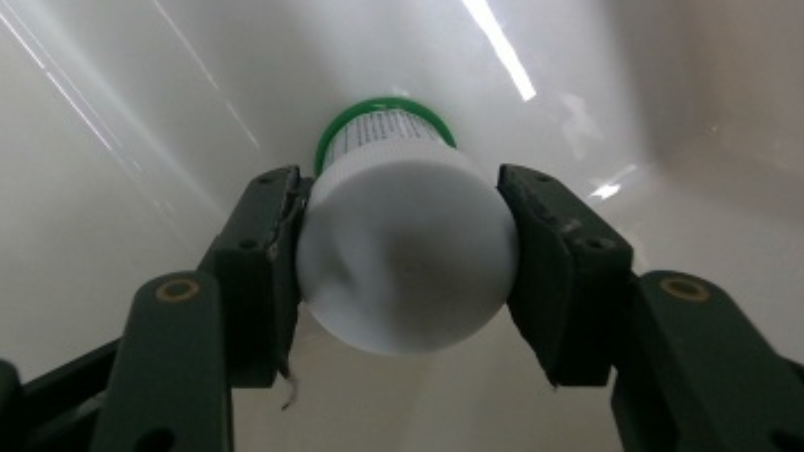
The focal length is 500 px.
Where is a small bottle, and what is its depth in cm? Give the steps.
Position in the image: (409, 239)
Endpoints: (308, 209), (517, 252)
Size in pixels = sqrt((517 - 308)**2 + (252 - 209)**2) = 213 px
Physical size ~ 3.6 cm
Distance from the camera = focal length * physical size / size in pixels = 500 * 3.6 / 213 = 8.5 cm
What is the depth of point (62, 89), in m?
0.13
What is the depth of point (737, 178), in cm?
12.8
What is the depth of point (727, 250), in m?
0.12
